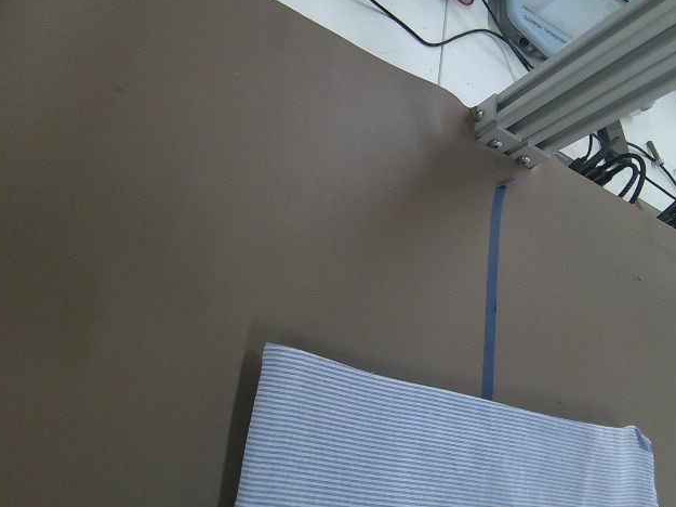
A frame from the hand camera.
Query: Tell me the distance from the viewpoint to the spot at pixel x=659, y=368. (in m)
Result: Around 0.451 meters.
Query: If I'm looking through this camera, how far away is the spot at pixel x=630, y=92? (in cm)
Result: Around 33.4 centimeters.
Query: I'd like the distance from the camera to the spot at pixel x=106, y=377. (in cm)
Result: Around 23.4 centimeters.
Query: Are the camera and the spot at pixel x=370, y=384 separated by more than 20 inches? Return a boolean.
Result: False
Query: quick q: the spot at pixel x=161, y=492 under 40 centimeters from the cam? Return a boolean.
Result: True
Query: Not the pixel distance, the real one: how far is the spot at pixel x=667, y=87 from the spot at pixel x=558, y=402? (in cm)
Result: Around 23.0 centimeters.
